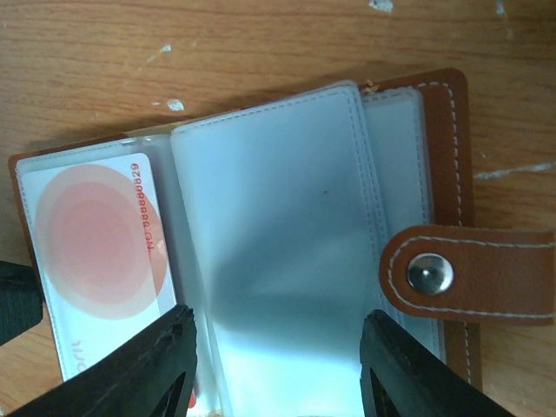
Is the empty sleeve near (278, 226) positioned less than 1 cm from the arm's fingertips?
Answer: No.
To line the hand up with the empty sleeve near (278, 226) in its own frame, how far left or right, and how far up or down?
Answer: Left: 0.1 cm / up: 2.5 cm.
